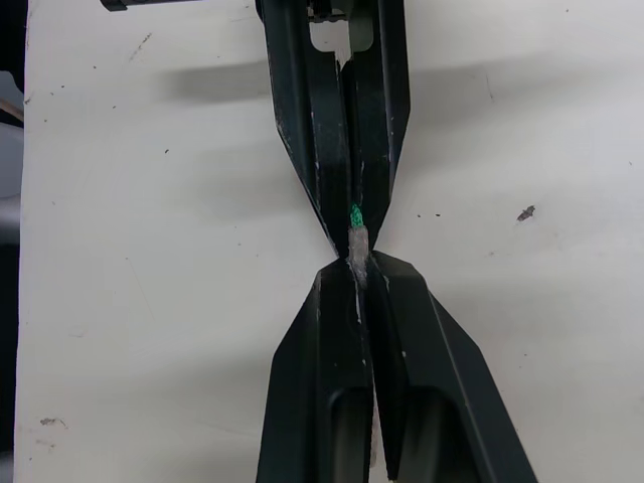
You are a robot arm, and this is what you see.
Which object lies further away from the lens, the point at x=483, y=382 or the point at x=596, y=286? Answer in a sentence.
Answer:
Depth comparison of the point at x=483, y=382 and the point at x=596, y=286: the farther is the point at x=596, y=286.
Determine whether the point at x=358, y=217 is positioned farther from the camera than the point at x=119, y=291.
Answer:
No
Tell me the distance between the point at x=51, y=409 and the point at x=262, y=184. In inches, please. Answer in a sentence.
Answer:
Going straight from the point at x=51, y=409 to the point at x=262, y=184 covers 3.5 inches.
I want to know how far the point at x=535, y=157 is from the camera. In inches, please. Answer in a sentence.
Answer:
Along the camera's viewing axis, the point at x=535, y=157 is 5.2 inches out.
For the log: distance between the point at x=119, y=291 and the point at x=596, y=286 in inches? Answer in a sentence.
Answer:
The vector from the point at x=119, y=291 to the point at x=596, y=286 has a length of 5.7 inches.
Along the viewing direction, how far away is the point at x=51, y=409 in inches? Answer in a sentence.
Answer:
The range from the camera to the point at x=51, y=409 is 4.3 inches.
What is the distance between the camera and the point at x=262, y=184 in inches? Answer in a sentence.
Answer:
In this image, the depth of the point at x=262, y=184 is roughly 5.1 inches.
